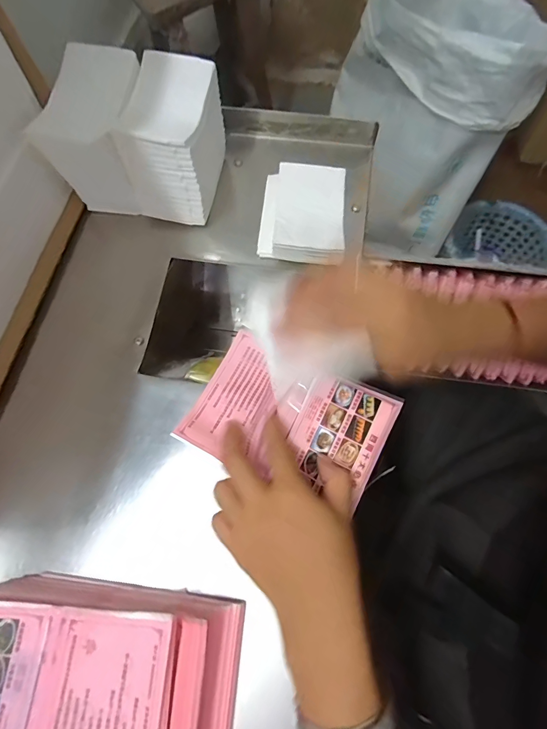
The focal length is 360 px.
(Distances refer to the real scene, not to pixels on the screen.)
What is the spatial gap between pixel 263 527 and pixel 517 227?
107.4cm

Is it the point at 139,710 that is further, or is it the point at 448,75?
the point at 448,75

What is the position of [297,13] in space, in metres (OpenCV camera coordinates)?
(0.083, -1.207, 1.255)

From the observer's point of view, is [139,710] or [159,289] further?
[159,289]

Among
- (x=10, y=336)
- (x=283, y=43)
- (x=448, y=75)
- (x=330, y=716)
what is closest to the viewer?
(x=330, y=716)

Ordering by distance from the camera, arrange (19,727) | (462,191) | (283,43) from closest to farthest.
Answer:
(19,727)
(462,191)
(283,43)

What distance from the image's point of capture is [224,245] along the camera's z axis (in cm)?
38.6

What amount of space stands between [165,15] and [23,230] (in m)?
0.877

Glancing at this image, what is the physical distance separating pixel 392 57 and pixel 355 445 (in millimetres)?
729

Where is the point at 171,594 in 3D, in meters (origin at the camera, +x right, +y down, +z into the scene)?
(-0.076, 0.172, 0.272)

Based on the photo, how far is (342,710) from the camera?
205 millimetres

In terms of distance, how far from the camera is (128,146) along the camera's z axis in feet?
1.019

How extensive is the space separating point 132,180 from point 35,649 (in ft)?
1.226

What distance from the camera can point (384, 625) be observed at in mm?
350

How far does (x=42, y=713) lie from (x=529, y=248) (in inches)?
48.28

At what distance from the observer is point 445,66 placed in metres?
0.597

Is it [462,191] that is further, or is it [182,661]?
[462,191]

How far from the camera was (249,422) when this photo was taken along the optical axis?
12.51 inches

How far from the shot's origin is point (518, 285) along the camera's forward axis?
0.388 meters

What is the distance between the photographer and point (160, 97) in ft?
1.057

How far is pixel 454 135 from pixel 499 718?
2.637 ft

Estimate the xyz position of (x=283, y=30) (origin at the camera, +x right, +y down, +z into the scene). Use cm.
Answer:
(3.5, -117.7, 128.6)

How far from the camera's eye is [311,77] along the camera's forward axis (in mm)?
1412
